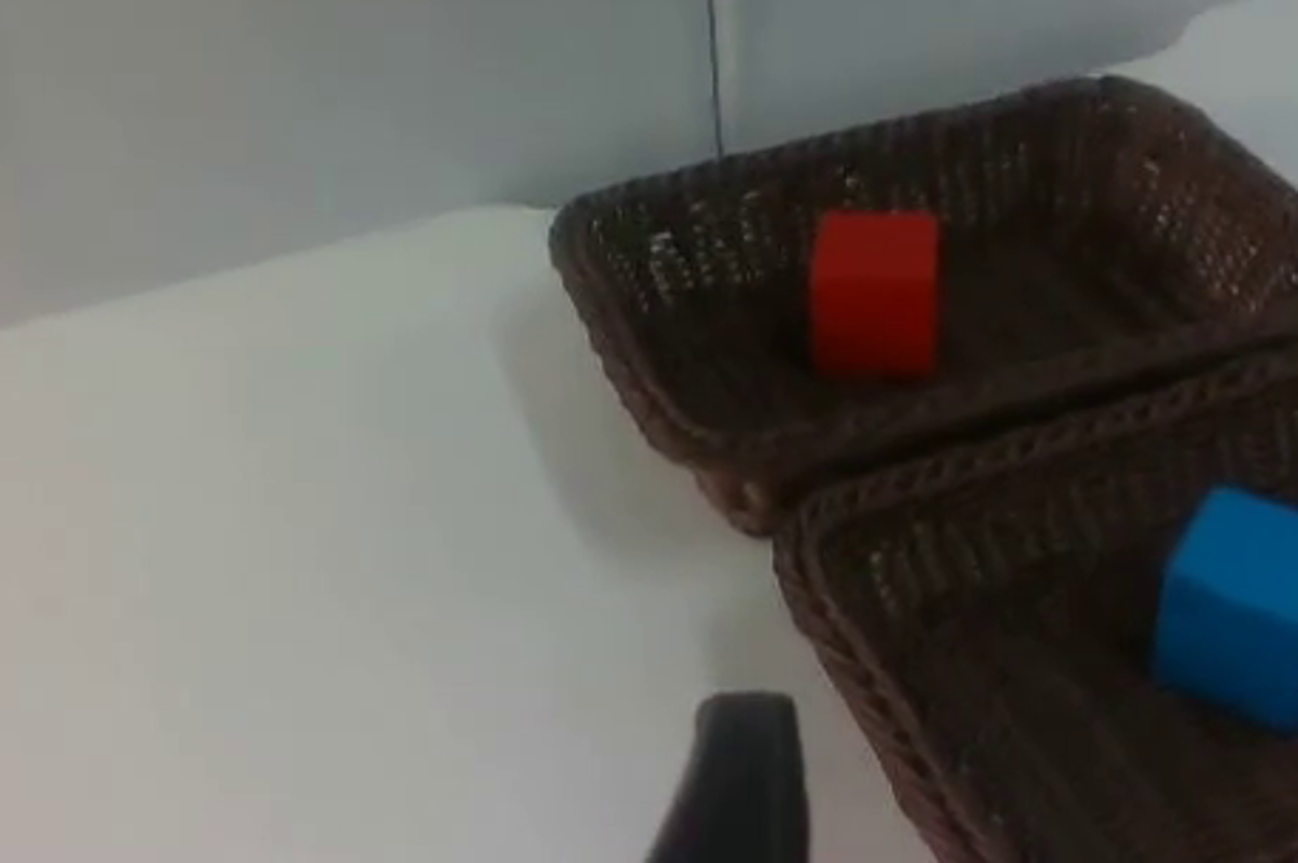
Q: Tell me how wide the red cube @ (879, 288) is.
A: Around 5.2 centimeters across.
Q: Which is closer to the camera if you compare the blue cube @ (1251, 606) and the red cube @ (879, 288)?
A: That would be the blue cube.
